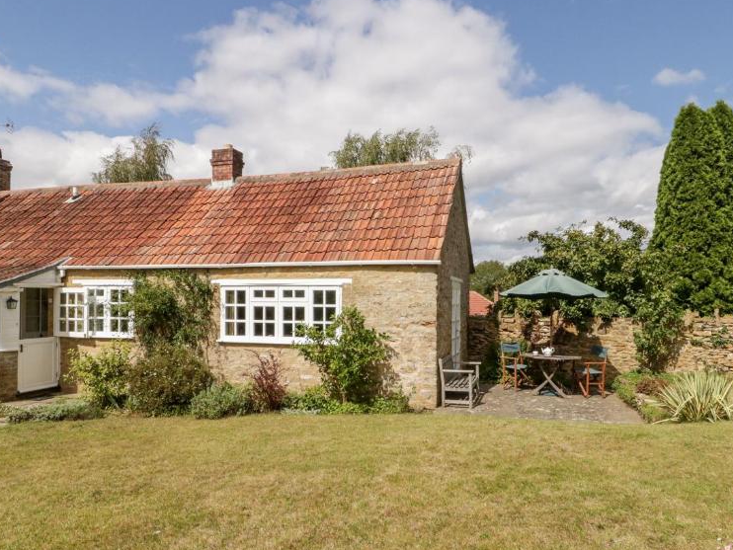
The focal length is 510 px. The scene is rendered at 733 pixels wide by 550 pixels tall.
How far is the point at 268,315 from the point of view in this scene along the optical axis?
1341 cm

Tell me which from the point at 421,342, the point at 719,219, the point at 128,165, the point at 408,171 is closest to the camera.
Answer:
the point at 421,342

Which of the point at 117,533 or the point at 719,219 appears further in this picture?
the point at 719,219

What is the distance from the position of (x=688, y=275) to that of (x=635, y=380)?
725 cm

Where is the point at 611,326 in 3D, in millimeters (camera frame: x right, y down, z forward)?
(8087, 1711, 16581)

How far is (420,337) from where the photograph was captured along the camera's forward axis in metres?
12.1

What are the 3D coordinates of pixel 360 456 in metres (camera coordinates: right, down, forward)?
(-0.10, 2.96, 8.09)

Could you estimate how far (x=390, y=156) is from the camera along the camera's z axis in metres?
31.2

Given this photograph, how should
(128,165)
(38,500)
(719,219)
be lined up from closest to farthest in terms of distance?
(38,500)
(719,219)
(128,165)

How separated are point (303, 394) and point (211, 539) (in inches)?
283

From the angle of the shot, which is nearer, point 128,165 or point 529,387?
point 529,387

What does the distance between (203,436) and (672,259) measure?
696 inches

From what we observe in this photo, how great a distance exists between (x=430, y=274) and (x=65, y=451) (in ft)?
26.9

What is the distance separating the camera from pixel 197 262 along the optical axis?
1387cm

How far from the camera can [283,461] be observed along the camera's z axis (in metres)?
7.92

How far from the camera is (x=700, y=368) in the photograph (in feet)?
48.4

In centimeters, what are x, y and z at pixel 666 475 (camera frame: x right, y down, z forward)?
(415, 278, 685)

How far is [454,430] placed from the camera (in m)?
9.73

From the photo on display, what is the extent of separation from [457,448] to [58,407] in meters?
9.26

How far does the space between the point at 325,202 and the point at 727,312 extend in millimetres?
14855

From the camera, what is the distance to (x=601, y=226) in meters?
17.5

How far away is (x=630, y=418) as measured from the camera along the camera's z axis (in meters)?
11.1

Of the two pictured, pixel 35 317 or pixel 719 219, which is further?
pixel 719 219
